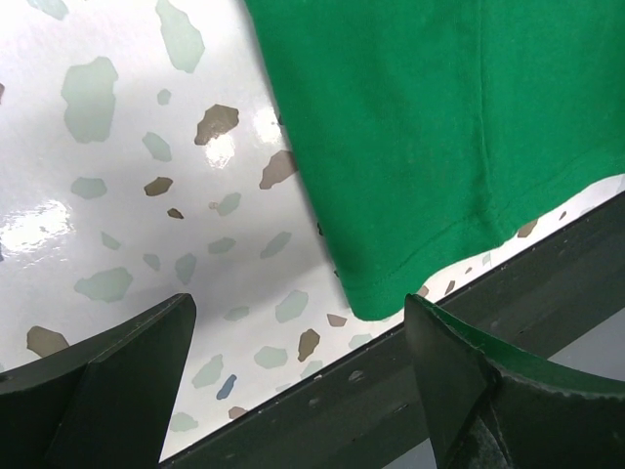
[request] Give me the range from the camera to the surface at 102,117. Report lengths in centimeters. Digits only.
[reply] 12.5
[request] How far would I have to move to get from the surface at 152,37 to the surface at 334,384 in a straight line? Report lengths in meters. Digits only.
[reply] 0.188
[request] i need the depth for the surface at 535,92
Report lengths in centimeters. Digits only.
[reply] 18.9
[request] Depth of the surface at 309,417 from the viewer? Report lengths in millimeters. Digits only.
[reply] 219
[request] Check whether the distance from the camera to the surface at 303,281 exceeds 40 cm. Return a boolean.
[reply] False
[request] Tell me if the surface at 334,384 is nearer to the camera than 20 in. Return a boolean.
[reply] True
